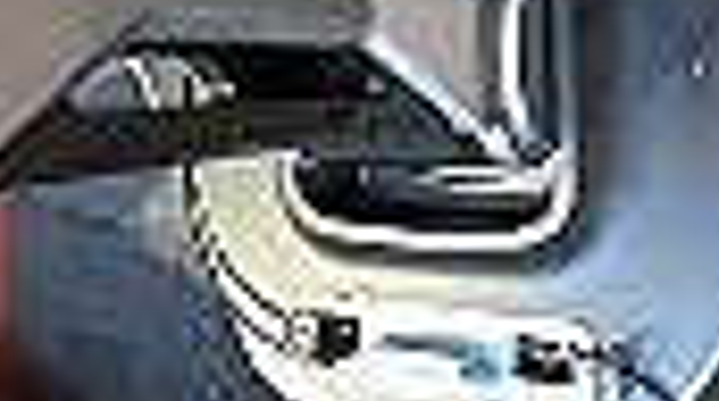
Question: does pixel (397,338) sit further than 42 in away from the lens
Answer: no

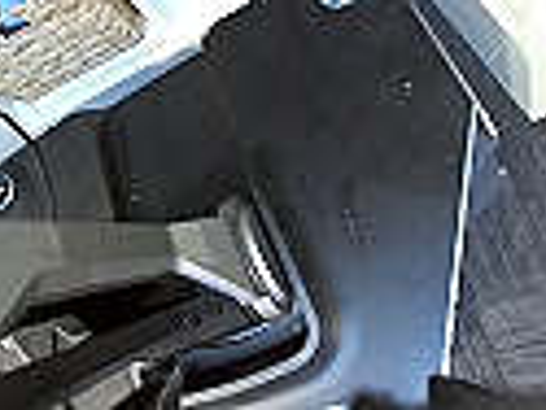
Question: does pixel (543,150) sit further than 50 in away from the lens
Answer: no

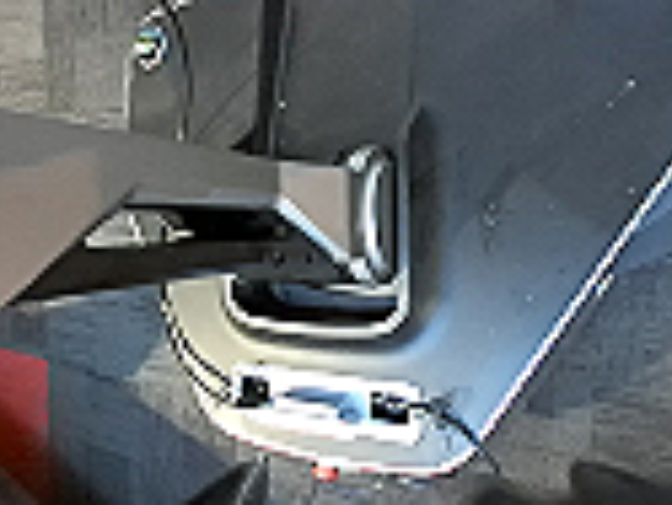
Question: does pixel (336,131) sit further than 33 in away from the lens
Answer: no

